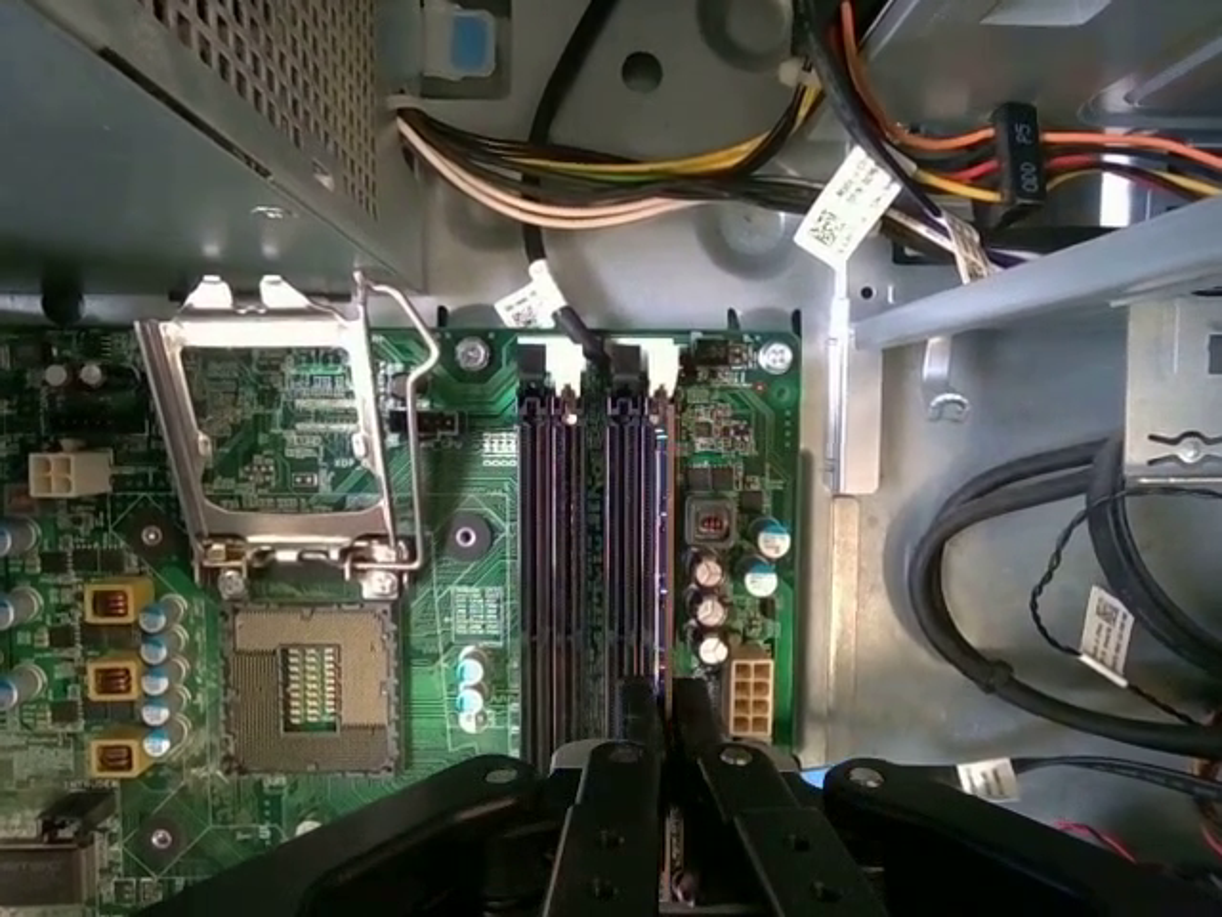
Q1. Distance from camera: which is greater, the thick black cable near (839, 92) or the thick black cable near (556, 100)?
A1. Looks like the thick black cable near (556, 100).

